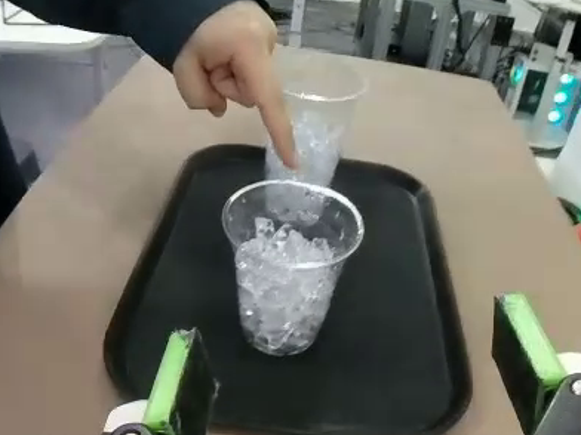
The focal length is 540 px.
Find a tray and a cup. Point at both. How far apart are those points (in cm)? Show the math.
Tray: at (381, 378), depth: about 37.2 cm
Cup: at (273, 264), depth: about 31.5 cm
Gap across the image: about 12.2 cm
Depth gap = 37.2 - 31.5 = 5.7 cm
Distance = sqrt(gap across the image^2 + depth gap^2) = sqrt(12.2^2 + 5.7^2) = 13.5 cm
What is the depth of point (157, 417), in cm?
10.4
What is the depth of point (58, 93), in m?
2.406
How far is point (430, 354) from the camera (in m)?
0.397
